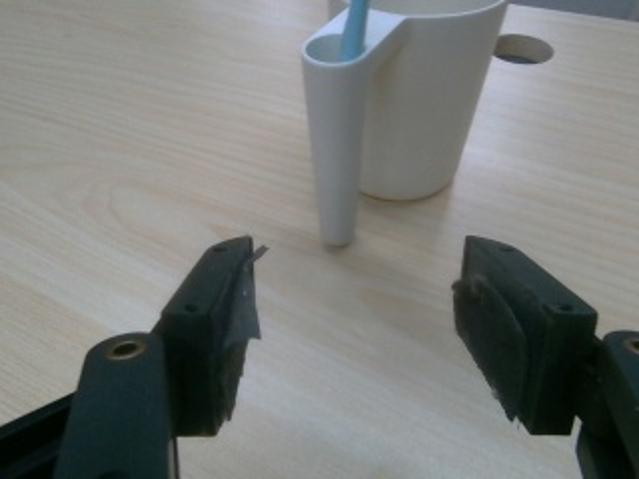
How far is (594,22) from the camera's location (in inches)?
13.66

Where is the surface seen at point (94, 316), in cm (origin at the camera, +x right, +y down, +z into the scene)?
(-10.1, 3.5, 19.4)

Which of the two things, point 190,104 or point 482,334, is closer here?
point 482,334

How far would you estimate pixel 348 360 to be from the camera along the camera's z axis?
0.17m

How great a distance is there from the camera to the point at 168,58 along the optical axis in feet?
1.11

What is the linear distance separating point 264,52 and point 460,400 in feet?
0.95

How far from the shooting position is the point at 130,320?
0.628 feet

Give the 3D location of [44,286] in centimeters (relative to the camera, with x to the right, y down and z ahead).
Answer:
(-13.2, 2.3, 20.6)

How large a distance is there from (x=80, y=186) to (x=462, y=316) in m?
0.23

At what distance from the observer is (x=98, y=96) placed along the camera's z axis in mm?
308

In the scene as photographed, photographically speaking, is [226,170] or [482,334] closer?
[482,334]

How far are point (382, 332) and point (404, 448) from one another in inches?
1.79

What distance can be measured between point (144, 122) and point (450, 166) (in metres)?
0.20

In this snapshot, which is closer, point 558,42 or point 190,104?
point 190,104

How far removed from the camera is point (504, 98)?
28.3 centimetres

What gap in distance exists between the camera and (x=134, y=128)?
0.926ft

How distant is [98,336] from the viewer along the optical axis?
0.615 ft

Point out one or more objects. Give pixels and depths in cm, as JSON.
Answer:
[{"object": "tall tube-shaped holder", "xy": [334, 140], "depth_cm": 15.5}]
